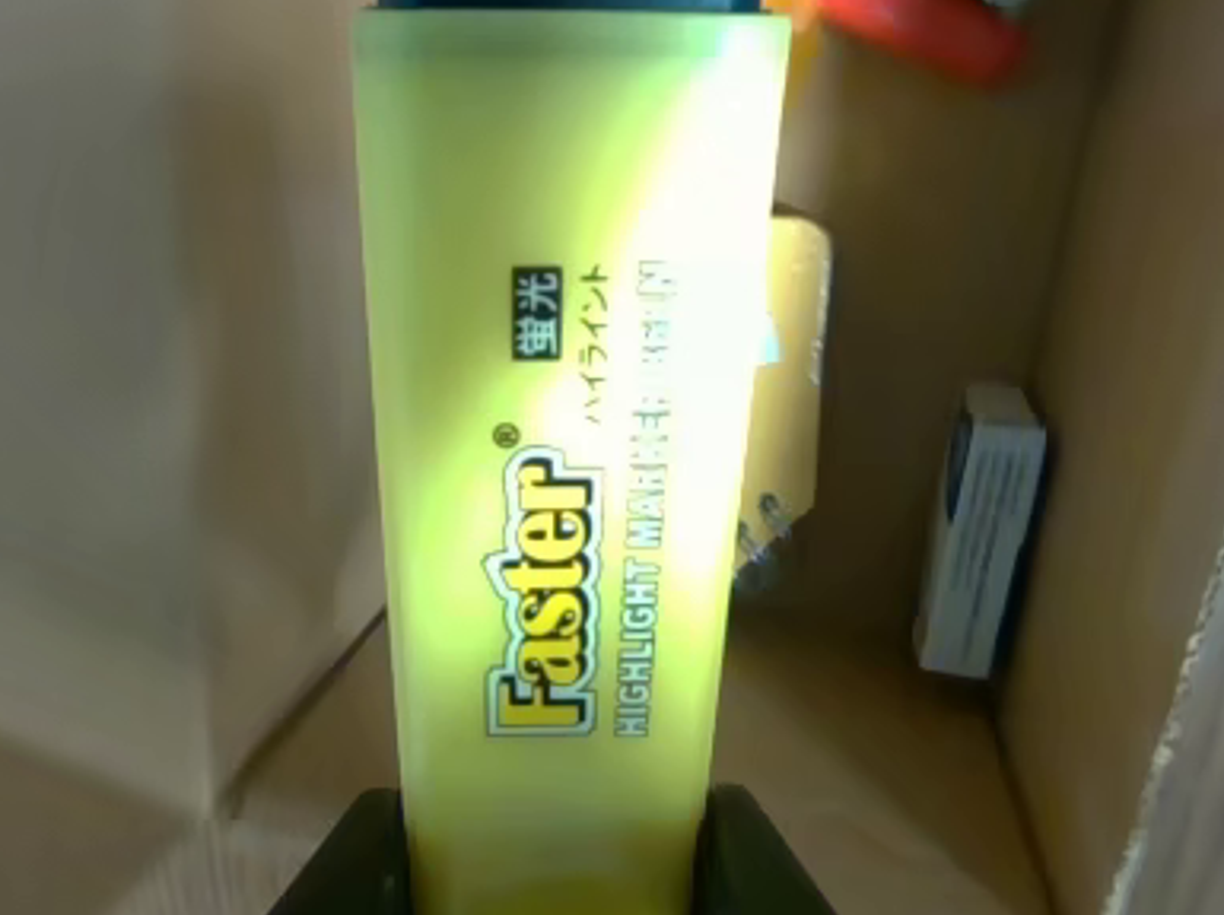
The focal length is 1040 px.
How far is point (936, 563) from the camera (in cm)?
20.1
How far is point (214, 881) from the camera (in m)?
0.310
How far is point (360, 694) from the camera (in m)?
0.196
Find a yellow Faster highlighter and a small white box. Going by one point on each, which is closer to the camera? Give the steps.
Yellow Faster highlighter: pixel (526, 891), depth: about 8.1 cm
Small white box: pixel (999, 433), depth: about 18.5 cm
Compare the depths: 8.1 < 18.5
Answer: yellow Faster highlighter
